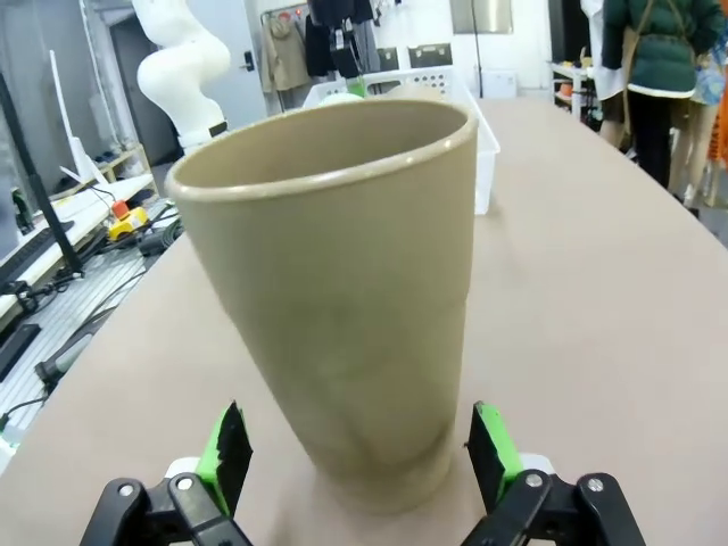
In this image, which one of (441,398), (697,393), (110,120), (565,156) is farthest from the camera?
(110,120)

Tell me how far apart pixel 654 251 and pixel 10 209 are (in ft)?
4.526

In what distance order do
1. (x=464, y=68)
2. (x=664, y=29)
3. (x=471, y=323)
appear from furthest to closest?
(x=464, y=68)
(x=664, y=29)
(x=471, y=323)

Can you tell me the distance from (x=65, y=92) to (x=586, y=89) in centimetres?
374.5

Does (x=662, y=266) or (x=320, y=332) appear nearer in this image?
(x=320, y=332)

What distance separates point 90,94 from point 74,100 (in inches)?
8.39

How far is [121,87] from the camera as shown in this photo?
3.494 meters

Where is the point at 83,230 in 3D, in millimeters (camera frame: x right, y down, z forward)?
(-697, -143, 855)

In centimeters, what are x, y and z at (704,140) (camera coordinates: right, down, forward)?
(168.5, -73.1, 145.3)

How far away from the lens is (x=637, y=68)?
4.171 feet

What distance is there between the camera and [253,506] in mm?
182

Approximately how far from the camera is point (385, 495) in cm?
15.6

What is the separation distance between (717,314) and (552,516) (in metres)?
0.260

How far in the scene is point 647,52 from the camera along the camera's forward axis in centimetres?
119.3

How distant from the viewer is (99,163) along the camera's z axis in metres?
2.588

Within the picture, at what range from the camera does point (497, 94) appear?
3.472m

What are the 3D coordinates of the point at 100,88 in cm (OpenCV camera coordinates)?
(-218.3, -165.2, 264.5)

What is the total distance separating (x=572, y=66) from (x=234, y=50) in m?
2.916

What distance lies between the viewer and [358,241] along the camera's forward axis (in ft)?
0.267

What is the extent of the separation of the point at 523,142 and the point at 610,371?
45.7 centimetres

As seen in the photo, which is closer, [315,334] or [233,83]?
[315,334]

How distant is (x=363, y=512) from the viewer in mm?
174

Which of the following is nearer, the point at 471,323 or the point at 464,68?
the point at 471,323
